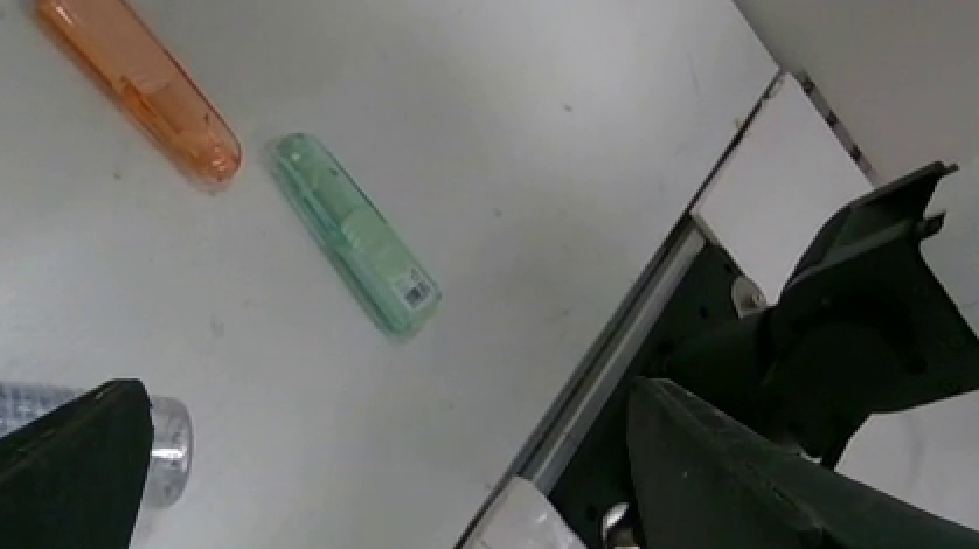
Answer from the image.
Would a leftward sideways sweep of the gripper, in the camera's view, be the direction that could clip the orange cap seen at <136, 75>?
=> yes
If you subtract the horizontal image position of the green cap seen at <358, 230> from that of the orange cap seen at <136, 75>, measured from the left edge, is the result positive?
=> no
